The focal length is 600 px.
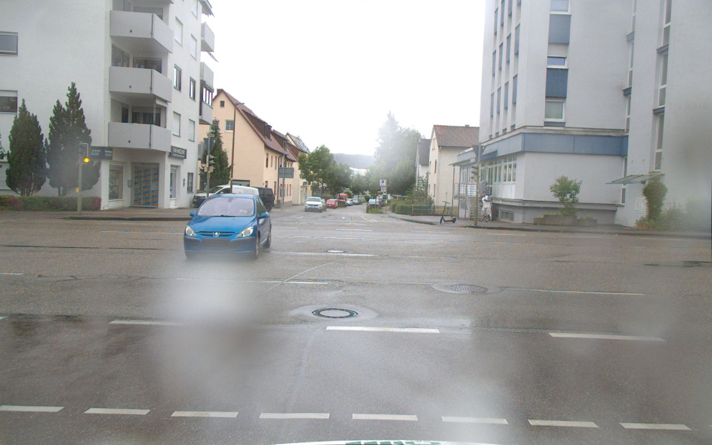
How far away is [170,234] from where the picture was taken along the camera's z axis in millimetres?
20290

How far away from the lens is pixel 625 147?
32233mm

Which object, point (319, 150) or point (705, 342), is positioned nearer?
point (705, 342)

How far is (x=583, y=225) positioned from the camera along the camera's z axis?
28.9 m

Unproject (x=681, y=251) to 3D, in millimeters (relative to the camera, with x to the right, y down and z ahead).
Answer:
(10060, 966, 18836)

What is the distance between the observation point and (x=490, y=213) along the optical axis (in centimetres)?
3536

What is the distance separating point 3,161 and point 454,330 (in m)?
30.0

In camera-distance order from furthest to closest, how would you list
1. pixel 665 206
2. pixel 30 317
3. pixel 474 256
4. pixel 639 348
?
1. pixel 665 206
2. pixel 474 256
3. pixel 30 317
4. pixel 639 348

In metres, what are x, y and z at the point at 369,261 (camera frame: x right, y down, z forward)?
(0.20, 0.99, 14.65)

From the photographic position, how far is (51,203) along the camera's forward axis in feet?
90.8

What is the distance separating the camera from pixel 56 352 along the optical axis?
6.58 metres

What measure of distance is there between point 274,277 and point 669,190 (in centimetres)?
2241

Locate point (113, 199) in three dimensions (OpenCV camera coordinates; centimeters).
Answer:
(-1460, -108, 3519)

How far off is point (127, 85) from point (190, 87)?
31.1ft

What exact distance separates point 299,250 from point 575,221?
17170 millimetres

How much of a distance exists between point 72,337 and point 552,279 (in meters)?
9.27

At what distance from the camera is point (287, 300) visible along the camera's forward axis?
9.83 m

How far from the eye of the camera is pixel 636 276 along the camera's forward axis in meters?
13.4

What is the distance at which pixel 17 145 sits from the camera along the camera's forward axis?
27.5 meters

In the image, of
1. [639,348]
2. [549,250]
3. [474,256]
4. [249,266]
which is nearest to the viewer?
[639,348]

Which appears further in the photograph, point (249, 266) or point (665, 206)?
point (665, 206)

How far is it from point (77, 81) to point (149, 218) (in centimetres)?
850

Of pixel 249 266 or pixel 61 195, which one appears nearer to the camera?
pixel 249 266
